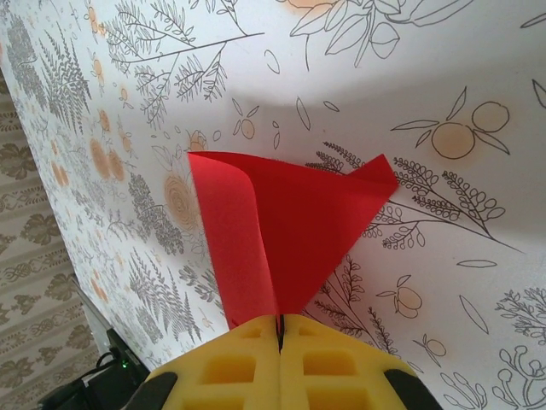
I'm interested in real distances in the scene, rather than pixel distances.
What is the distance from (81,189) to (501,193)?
443mm

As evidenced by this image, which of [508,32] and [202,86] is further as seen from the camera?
[202,86]

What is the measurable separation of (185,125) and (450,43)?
0.14 meters

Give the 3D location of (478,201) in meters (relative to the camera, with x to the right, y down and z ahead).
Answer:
(0.059, -0.001, 0.096)

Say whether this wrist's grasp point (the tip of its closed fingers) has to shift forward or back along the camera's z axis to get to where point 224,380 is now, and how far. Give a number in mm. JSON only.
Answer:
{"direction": "back", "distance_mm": 21}

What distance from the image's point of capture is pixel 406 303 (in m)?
0.12

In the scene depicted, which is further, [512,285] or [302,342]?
[512,285]

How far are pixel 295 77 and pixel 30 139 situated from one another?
1.934 feet

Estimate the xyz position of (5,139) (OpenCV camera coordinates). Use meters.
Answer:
(-0.489, -0.118, 0.596)

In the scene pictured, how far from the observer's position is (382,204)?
11.6 centimetres

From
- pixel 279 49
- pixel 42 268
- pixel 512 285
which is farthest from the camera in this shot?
pixel 42 268

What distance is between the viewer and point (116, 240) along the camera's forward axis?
14.78 inches

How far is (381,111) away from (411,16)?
27mm

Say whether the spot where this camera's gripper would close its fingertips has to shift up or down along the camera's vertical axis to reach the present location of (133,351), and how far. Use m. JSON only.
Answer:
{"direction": "down", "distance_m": 0.196}

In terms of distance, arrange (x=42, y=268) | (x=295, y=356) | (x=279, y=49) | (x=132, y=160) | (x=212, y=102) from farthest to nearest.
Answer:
(x=42, y=268), (x=132, y=160), (x=212, y=102), (x=279, y=49), (x=295, y=356)

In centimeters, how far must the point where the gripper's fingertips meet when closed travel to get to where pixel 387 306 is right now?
5.8

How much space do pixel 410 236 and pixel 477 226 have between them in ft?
0.07

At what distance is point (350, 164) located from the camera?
0.12 m

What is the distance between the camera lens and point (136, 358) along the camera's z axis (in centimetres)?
51.3

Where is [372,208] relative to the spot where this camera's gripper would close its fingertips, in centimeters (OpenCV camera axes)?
(3.3, -3.4, 2.3)

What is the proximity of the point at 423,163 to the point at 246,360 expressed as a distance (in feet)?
0.25

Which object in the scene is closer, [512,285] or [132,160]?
[512,285]

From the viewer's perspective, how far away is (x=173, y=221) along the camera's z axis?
24.8 centimetres

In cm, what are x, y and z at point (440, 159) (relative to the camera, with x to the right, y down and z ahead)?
(4.9, -1.4, 9.9)

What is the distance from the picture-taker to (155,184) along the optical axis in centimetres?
25.0

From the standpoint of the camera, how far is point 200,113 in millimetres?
178

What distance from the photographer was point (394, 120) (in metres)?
0.10
